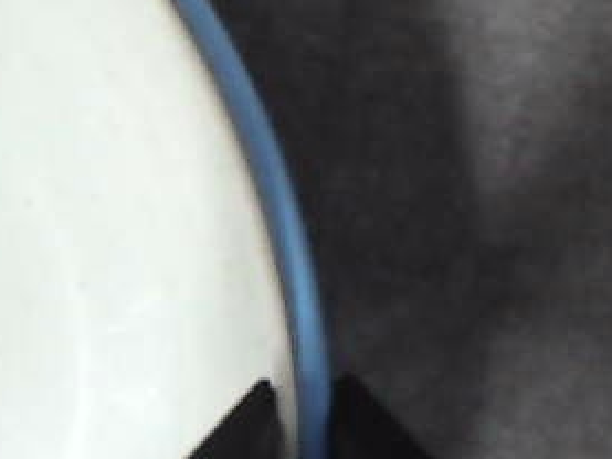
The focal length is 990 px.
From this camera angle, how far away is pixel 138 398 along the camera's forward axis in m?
0.144

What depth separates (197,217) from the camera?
0.135 m

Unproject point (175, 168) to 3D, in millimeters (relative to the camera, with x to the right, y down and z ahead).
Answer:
(-18, -8, 135)

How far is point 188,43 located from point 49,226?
0.040 meters

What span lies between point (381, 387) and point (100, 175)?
50 millimetres

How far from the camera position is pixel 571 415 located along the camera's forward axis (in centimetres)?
13.6

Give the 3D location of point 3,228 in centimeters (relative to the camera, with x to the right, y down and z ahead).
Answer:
(-4.5, 0.0, 14.9)

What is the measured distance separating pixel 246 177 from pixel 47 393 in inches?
2.07

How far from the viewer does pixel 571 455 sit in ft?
0.445

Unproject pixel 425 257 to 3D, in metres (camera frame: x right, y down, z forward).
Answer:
(0.017, 0.004, 0.142)

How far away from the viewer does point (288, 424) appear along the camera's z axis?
0.113m

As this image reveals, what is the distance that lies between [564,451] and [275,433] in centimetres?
4.7

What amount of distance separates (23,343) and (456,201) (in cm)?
6.8

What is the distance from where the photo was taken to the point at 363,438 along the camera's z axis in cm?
10.5

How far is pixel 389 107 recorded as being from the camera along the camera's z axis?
14.3 centimetres

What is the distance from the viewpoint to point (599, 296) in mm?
134

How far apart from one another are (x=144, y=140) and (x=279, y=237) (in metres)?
0.030

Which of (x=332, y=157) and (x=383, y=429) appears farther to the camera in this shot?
(x=332, y=157)

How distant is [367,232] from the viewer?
145 millimetres

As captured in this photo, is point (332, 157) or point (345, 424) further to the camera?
point (332, 157)
